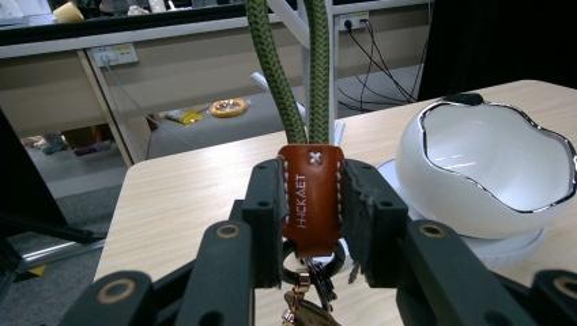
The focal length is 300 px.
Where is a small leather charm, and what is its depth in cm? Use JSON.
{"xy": [310, 160], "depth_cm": 9.0}
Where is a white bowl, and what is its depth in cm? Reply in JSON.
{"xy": [486, 166], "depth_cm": 30.0}
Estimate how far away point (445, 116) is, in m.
0.274
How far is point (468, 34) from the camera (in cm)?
122.0
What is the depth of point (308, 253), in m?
0.093
